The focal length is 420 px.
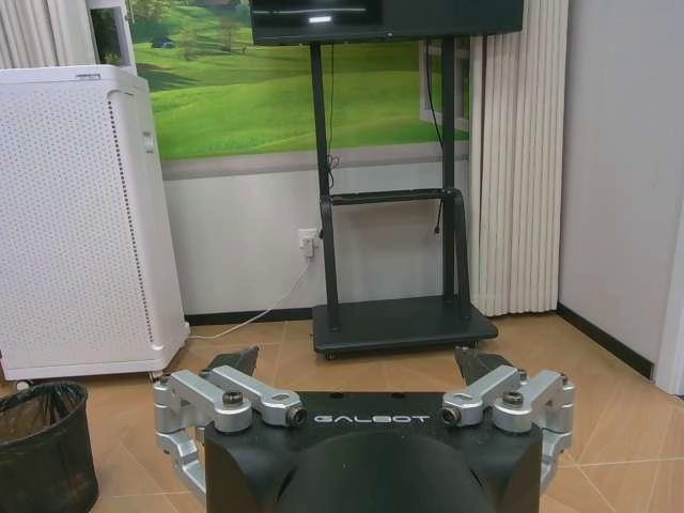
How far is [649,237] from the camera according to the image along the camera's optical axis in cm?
130.0

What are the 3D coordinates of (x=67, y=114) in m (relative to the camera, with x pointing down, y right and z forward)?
(-0.432, -0.805, 1.240)

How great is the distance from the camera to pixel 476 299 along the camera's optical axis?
1.817 m

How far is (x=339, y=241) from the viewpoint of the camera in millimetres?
1890

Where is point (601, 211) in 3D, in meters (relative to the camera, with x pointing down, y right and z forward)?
(-0.176, 0.969, 1.516)

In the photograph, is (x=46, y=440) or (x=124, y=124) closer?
(x=46, y=440)

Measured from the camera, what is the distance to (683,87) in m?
1.146

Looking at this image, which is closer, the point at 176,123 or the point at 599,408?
the point at 599,408

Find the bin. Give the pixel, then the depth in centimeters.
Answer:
(43, 442), 84.4 centimeters

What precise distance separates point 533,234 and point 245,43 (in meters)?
1.423

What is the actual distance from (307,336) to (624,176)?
131.9 centimetres

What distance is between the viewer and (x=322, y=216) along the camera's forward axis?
1.602 m

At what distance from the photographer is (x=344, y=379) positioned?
56.81 inches

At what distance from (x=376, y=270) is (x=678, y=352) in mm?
1109

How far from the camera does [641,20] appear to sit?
1266 mm

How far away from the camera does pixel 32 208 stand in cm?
130.5

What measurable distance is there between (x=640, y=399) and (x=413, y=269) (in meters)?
0.964

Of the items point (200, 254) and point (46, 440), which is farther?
point (200, 254)
